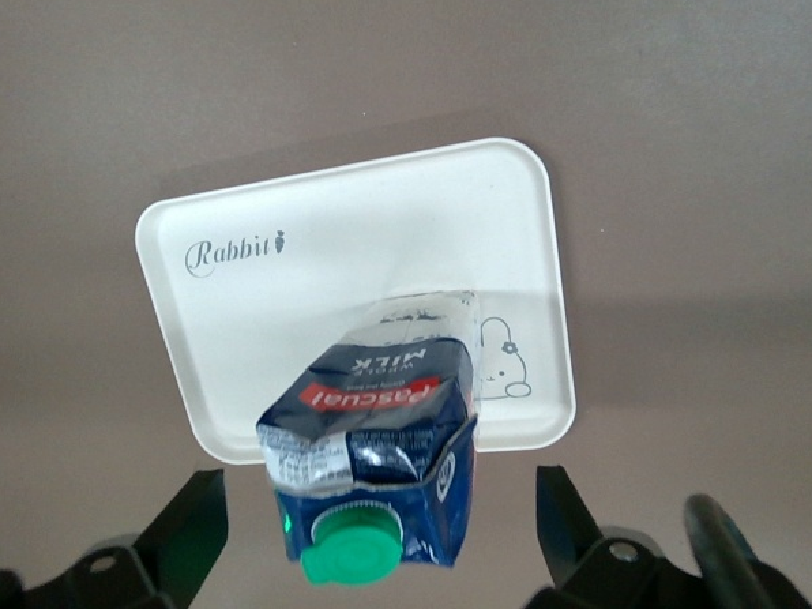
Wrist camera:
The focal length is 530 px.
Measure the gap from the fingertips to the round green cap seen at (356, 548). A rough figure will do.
3cm

